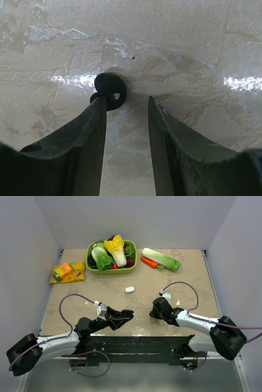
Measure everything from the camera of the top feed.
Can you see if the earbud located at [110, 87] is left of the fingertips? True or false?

True

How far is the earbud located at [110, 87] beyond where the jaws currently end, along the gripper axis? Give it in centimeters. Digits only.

1.2

